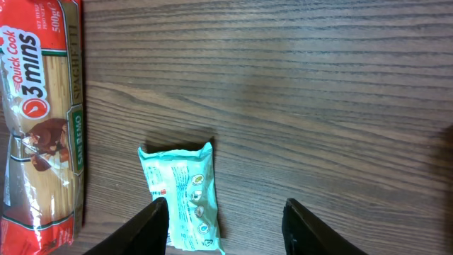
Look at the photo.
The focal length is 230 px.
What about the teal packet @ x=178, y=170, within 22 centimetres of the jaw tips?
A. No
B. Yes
B.

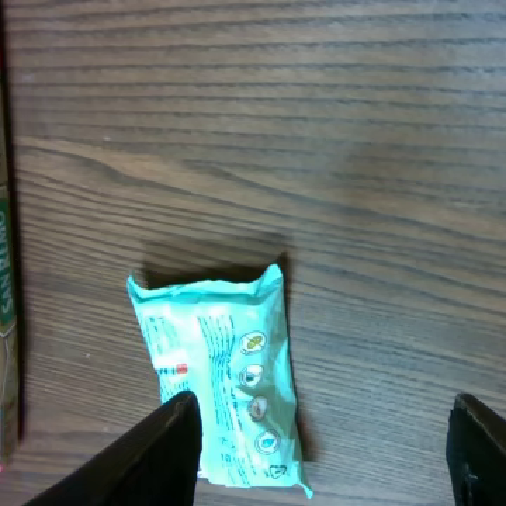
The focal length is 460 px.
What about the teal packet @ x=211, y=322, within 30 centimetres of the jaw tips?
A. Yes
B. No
A.

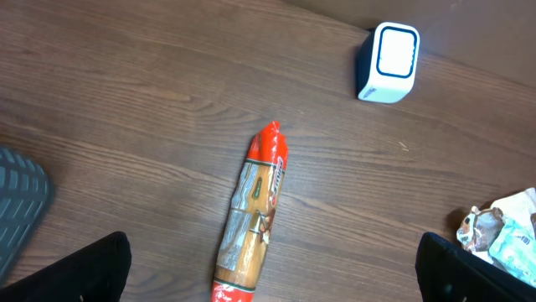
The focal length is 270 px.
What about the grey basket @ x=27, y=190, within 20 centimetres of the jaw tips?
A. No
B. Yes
A.

